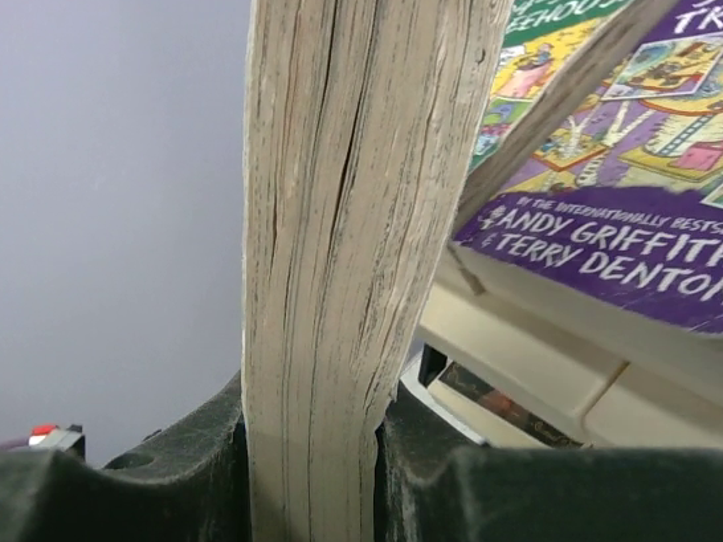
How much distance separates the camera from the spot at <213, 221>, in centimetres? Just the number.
65.4

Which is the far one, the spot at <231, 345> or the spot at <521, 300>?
spot at <231, 345>

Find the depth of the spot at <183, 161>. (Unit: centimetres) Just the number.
61.2

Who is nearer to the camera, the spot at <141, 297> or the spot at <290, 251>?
spot at <290, 251>

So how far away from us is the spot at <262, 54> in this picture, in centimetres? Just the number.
7.3

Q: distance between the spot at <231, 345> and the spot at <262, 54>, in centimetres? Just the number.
68.7

